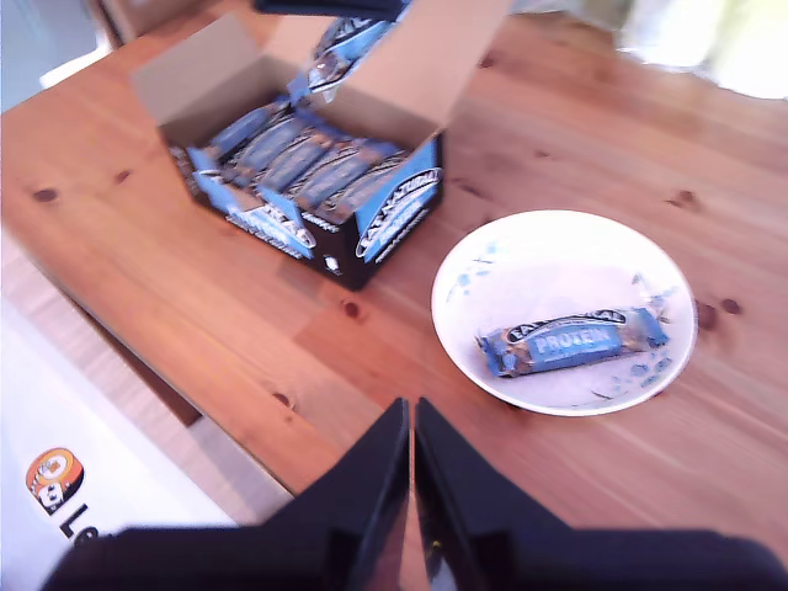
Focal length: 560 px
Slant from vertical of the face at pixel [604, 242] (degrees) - 39 degrees
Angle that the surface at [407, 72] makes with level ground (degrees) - 30 degrees
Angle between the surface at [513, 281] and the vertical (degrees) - 84 degrees
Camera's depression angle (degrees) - 52 degrees
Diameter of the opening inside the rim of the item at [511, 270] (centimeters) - 18.3 centimetres
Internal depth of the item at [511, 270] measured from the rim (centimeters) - 3.1 centimetres
